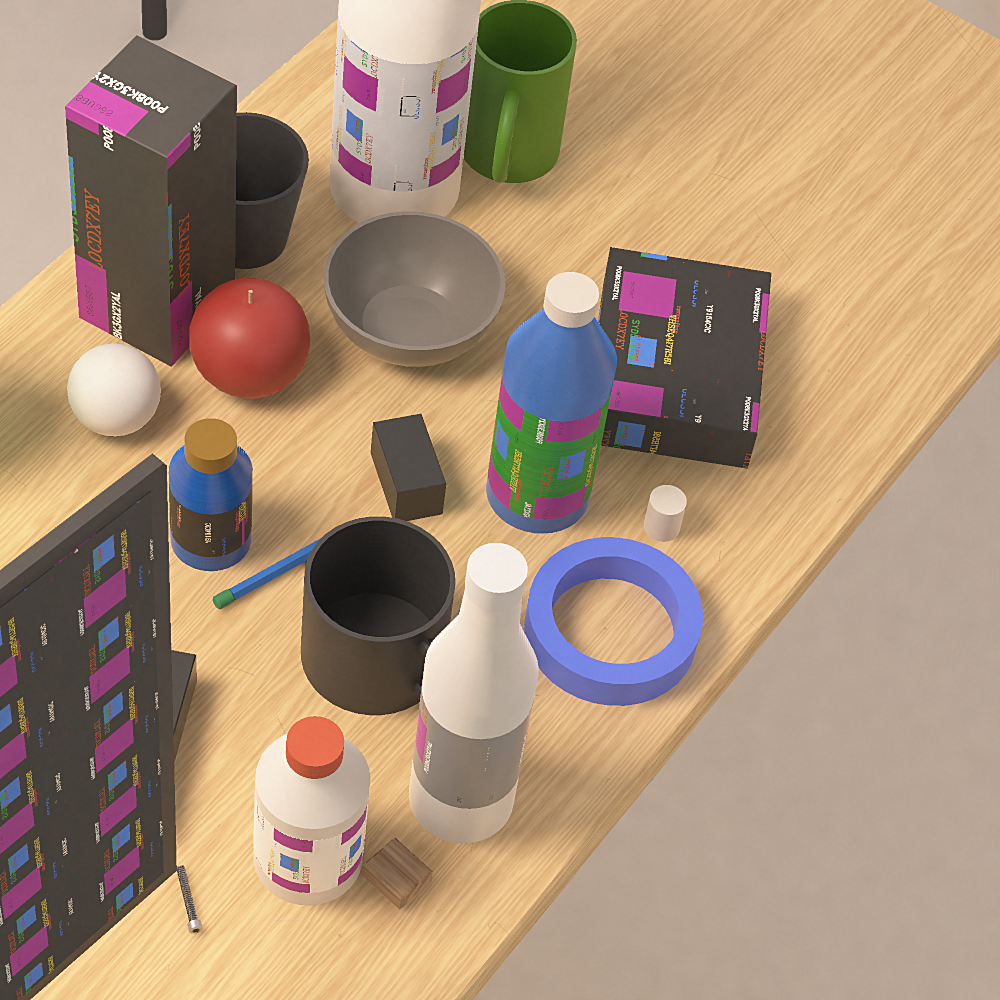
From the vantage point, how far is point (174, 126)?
1.482 metres

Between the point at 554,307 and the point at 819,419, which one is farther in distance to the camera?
the point at 819,419

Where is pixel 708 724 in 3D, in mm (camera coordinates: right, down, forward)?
(198, 213, 2438)

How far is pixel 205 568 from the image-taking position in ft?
5.028

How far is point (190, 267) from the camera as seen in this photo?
1.573 meters

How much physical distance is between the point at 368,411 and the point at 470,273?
12.0 cm

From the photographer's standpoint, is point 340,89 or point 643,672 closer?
point 643,672

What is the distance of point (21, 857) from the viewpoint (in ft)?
3.610

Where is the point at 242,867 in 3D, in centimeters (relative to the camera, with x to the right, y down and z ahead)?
(-14.2, 20.3, 142.2)

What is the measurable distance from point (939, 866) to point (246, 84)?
117.2 centimetres

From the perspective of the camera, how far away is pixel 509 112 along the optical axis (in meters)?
1.658

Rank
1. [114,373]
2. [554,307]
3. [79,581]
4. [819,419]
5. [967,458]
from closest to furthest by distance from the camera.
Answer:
1. [79,581]
2. [554,307]
3. [114,373]
4. [819,419]
5. [967,458]

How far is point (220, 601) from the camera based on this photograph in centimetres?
151.3

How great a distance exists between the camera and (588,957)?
228.4 cm

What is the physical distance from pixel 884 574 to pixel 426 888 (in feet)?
3.999

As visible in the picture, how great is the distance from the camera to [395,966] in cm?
139.5

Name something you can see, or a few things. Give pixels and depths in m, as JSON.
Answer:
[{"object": "mug", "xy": [374, 599], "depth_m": 1.529}, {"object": "bottle", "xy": [310, 813], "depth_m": 1.338}]

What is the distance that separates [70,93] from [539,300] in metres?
1.303
